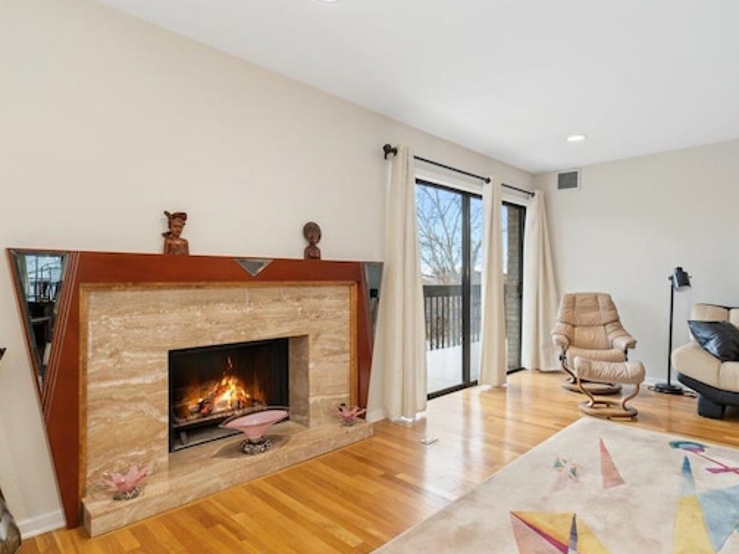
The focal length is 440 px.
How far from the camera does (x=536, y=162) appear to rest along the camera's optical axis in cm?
505

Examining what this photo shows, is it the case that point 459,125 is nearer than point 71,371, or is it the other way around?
point 71,371

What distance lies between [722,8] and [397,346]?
287 cm

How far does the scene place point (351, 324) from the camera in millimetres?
3367

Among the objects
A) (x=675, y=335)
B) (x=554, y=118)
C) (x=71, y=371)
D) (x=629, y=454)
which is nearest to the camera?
(x=71, y=371)

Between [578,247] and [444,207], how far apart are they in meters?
1.98

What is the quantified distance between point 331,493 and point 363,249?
1.83 metres

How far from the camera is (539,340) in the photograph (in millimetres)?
5328

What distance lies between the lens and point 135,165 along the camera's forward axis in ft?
8.03

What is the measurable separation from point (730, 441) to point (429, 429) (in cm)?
217

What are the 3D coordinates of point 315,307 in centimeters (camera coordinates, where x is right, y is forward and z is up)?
(-38, 317, -22)

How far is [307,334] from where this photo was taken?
314 centimetres

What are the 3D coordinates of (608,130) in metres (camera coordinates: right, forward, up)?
(2.20, 3.88, 1.35)

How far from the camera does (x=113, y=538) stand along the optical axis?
2.05 meters

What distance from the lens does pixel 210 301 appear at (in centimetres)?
266

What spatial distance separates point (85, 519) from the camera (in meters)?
2.11

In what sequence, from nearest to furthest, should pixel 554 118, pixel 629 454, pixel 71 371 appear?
pixel 71 371, pixel 629 454, pixel 554 118

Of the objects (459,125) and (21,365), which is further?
(459,125)

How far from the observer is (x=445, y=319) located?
15.0 ft

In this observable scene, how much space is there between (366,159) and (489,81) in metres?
1.11

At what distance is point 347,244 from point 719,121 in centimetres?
338

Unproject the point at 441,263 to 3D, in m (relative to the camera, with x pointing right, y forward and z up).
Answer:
(0.75, 4.49, 0.14)

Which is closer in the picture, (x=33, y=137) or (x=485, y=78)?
(x=33, y=137)
